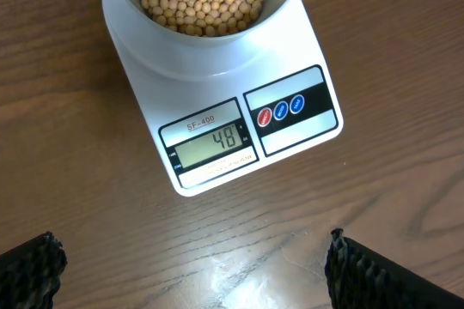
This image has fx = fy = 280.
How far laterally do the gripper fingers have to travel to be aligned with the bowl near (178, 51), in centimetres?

left 1.2 centimetres

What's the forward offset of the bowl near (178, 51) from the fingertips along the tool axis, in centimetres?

about 14.2 centimetres

